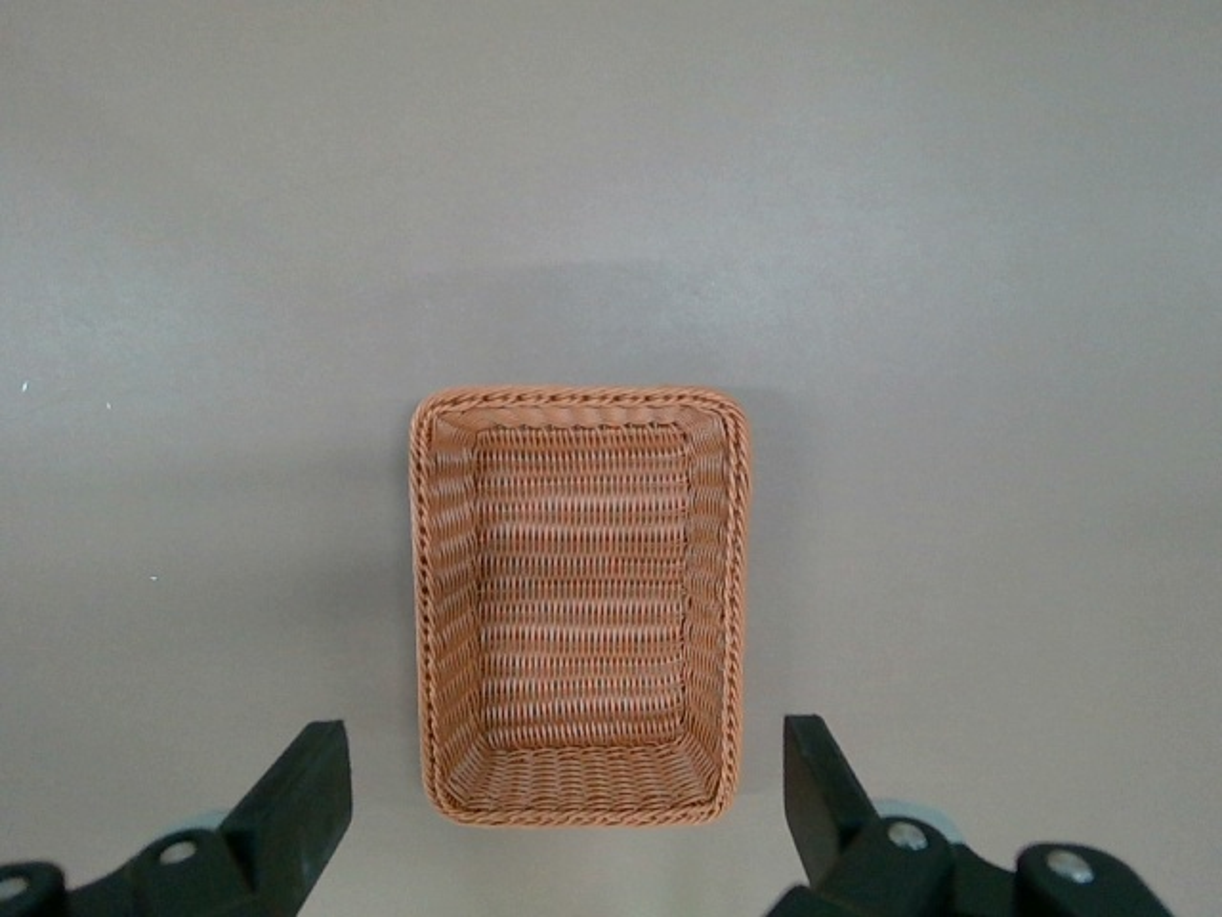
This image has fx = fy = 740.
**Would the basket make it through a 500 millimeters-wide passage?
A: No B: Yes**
B: Yes

